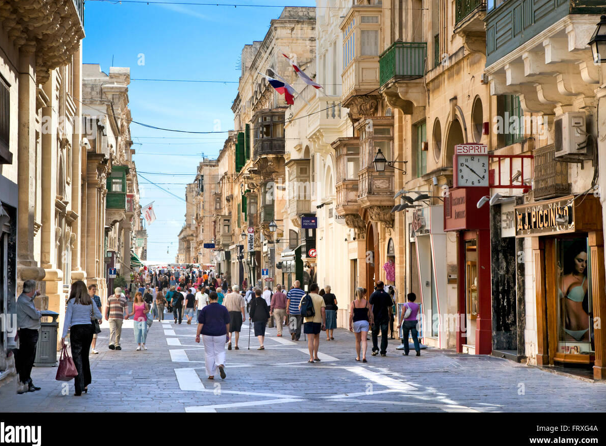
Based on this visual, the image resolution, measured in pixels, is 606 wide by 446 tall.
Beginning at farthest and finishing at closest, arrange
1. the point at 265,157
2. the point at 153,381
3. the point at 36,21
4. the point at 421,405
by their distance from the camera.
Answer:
the point at 265,157 → the point at 36,21 → the point at 153,381 → the point at 421,405

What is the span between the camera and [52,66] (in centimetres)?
2219

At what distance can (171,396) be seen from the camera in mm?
13542

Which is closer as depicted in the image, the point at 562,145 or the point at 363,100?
the point at 562,145

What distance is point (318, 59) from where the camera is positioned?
4132 cm

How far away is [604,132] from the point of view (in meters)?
15.2

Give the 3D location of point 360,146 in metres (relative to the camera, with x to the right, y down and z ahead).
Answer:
(1.88, -2.50, 29.89)

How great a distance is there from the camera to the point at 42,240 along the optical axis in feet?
77.3

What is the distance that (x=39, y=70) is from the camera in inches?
857

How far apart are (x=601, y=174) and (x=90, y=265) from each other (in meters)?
30.0

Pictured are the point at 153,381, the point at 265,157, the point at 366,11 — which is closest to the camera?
the point at 153,381

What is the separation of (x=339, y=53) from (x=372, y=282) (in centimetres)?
1019

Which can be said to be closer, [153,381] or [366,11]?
[153,381]

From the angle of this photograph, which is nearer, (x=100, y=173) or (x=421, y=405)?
(x=421, y=405)

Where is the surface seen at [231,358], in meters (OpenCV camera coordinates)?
(-1.68, 3.16, 21.36)

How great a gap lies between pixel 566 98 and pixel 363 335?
698 cm

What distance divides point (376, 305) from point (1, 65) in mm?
9841

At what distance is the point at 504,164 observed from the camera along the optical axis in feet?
65.9

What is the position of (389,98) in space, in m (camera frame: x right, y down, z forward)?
(2.52, -3.63, 26.64)

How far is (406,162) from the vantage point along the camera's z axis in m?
27.9

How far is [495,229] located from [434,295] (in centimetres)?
466

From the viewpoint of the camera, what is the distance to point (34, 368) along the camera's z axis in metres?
18.0

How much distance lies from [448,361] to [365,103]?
12.4m
